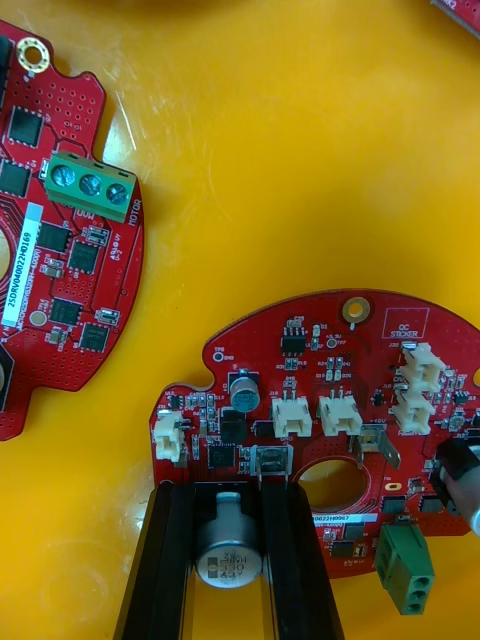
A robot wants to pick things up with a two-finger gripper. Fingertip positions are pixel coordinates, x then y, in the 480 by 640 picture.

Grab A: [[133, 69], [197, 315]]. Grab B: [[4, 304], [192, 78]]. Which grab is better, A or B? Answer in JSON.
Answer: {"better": "B", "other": "slips"}

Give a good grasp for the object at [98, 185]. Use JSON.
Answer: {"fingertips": [[74, 262], [115, 115]]}

